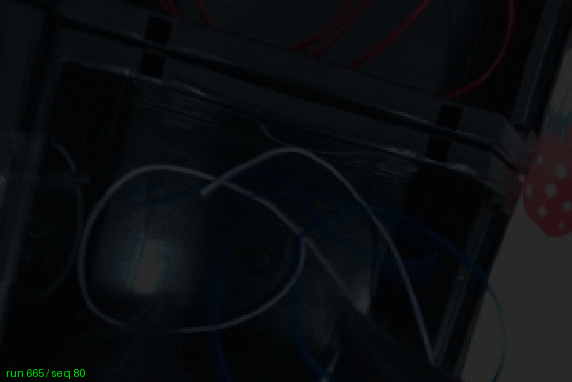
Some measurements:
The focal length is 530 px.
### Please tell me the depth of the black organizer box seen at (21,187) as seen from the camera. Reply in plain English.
15.2 centimeters from the camera.

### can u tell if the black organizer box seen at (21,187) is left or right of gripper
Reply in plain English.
Should be left.

